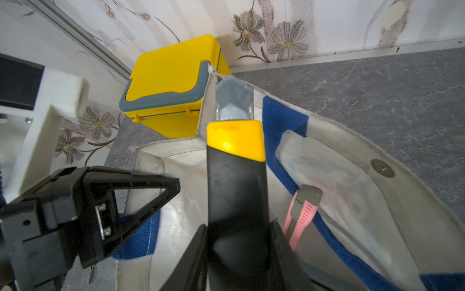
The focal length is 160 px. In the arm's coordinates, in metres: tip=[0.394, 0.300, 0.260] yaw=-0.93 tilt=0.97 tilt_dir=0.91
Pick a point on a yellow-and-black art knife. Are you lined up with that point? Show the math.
Yellow-and-black art knife: pixel (236, 176)
Where the gripper would land, going straight down: (236, 235)
Gap right in the picture ~ 0.010 m
Gap up in the picture ~ 0.025 m
Picture right, in the arm's axes = (cos(yaw), sin(yaw)) = (cos(-0.93), sin(-0.93)) = (0.598, -0.802)
Picture up, in the arm's axes = (-sin(yaw), cos(yaw)) = (0.802, 0.598)
Move = gap right * picture right + gap up * picture up = 0.010 * (0.598, -0.802) + 0.025 * (0.802, 0.598) = (0.026, 0.007) m
Target = tip + move = (0.394, 0.300) + (0.026, 0.007) = (0.420, 0.307) m
Distance to move = sqrt(0.026**2 + 0.007**2) = 0.027 m
Lined up (within 0.02 m)? 0.027 >= 0.02, so no
